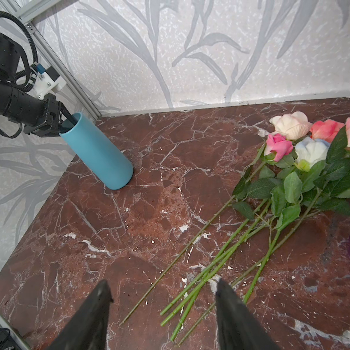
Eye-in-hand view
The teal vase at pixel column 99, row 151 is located 0.442m from the end effector's fingertips.
